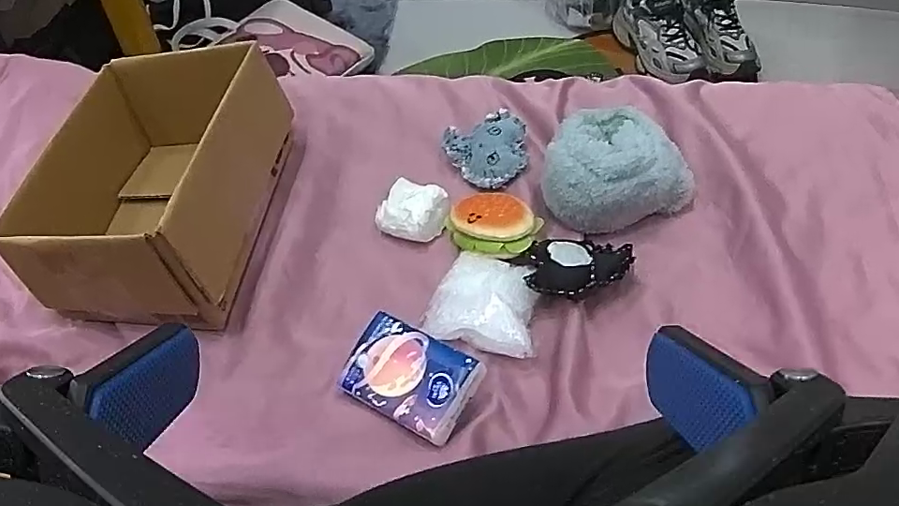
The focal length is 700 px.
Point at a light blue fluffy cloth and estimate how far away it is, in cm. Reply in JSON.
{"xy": [615, 171], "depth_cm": 42.3}
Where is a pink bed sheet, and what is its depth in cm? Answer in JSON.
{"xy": [839, 238], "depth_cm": 41.1}
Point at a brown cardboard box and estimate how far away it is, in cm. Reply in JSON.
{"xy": [84, 216], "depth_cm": 51.3}
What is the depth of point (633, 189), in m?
0.424
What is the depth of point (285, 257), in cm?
49.3
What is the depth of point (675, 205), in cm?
45.0
